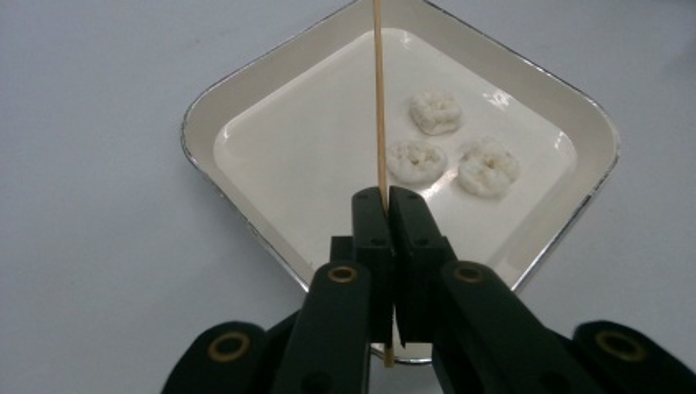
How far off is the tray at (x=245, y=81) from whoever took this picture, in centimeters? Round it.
17 cm from the camera.
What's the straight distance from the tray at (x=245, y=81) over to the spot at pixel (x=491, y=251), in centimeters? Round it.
Around 14 cm.
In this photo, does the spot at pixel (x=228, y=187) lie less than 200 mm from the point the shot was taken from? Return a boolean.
true
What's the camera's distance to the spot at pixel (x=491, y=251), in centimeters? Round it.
That's 15 cm.
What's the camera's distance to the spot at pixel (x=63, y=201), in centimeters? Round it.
I'd say 16 cm.
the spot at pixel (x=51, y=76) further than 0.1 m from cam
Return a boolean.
true
